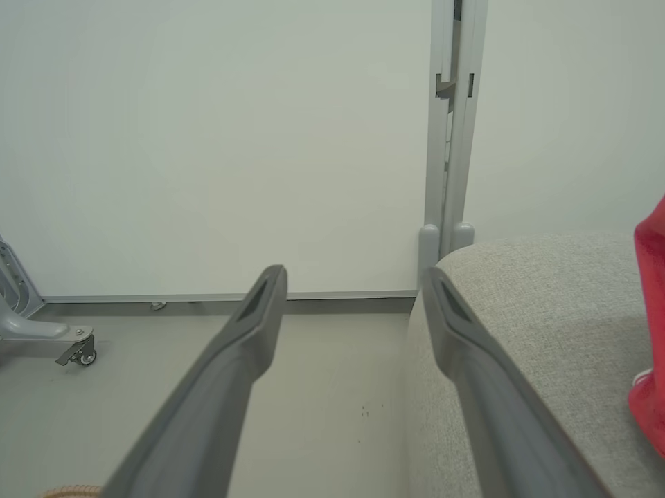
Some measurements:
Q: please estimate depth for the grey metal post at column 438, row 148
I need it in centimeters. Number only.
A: 59.7
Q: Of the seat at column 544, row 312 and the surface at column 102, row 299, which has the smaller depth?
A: seat at column 544, row 312
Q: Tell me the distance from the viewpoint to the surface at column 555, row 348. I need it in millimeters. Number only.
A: 228
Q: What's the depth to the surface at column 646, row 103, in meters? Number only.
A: 0.520
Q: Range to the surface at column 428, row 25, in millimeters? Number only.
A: 511
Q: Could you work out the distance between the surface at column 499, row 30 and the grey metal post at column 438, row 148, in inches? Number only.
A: 7.6
